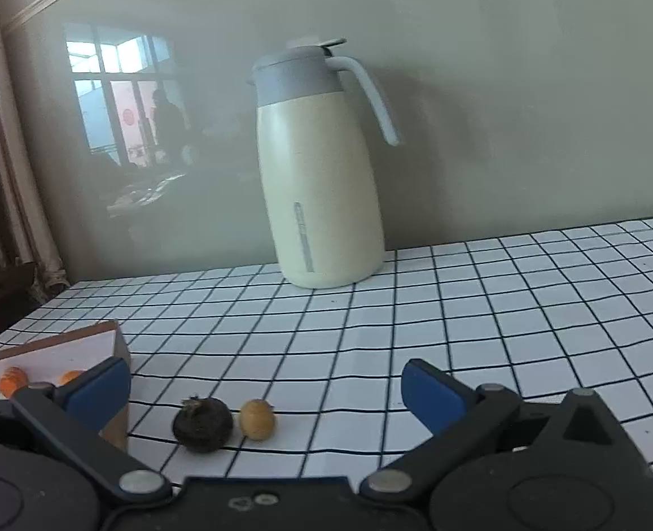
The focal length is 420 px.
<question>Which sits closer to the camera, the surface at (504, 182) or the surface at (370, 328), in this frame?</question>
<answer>the surface at (370, 328)</answer>
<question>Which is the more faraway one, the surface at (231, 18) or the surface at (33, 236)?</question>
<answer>the surface at (33, 236)</answer>
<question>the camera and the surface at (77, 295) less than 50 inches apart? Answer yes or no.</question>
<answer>yes</answer>
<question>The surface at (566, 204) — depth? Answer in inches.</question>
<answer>approx. 20.7 inches</answer>
